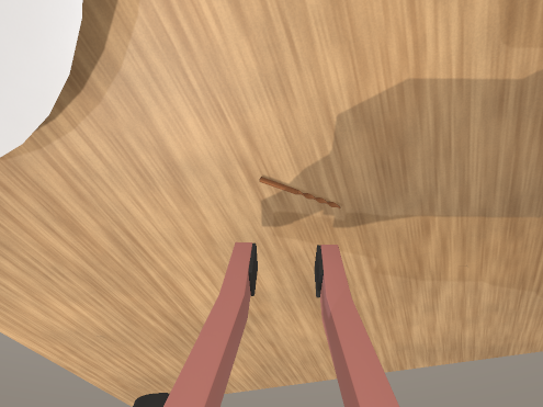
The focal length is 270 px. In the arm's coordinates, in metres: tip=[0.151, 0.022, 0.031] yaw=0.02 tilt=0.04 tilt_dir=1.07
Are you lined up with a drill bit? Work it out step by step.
Drill bit: pixel (295, 191)
Where the gripper would land: (286, 221)
Offset right in the picture ≈ 0.004 m
Offset up in the picture ≈ 0.025 m
Picture right, in the arm's axes = (cos(yaw), sin(yaw)) = (cos(0.02), sin(0.02)) = (1.000, 0.020)
Picture up, in the arm's axes = (-sin(yaw), cos(yaw)) = (-0.020, 1.000)
Move = offset right * picture right + offset up * picture up = 0.004 * (1.000, 0.020) + 0.025 * (-0.020, 1.000) = (0.004, 0.025) m
New position = tip + move = (0.151, 0.022) + (0.004, 0.025) = (0.155, 0.047) m
Length of the move = sqrt(0.004^2 + 0.025^2) = 0.025 m
Lined up (within 0.02 m)? 0.025 >= 0.02, so no
